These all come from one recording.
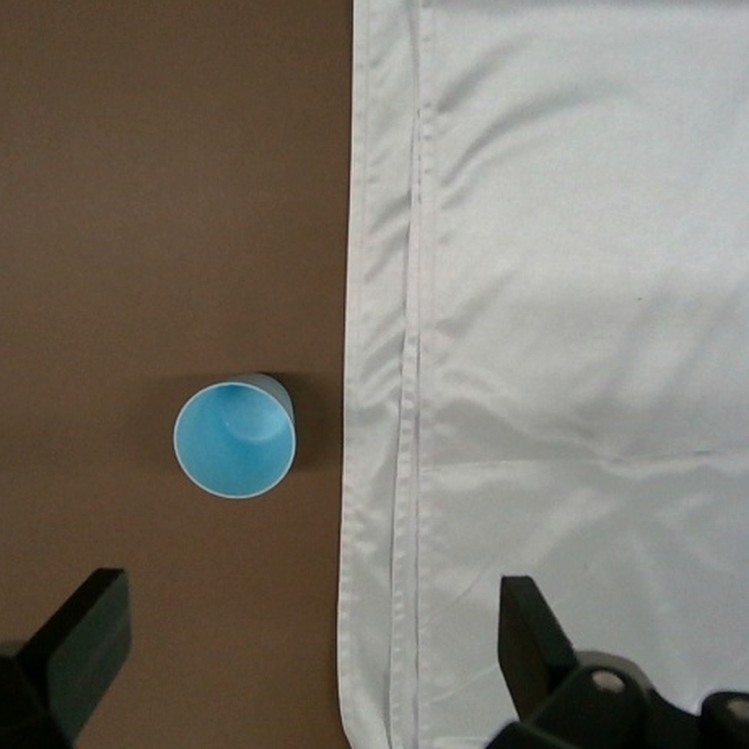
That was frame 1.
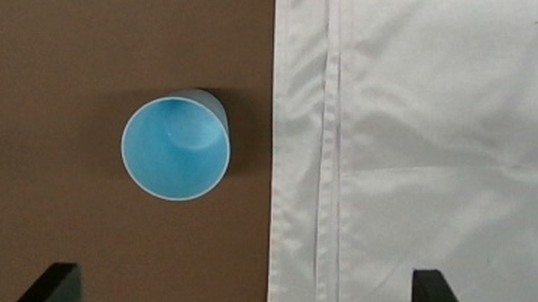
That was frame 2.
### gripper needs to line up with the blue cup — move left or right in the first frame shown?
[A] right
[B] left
B

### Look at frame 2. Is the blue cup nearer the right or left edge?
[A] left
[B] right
A

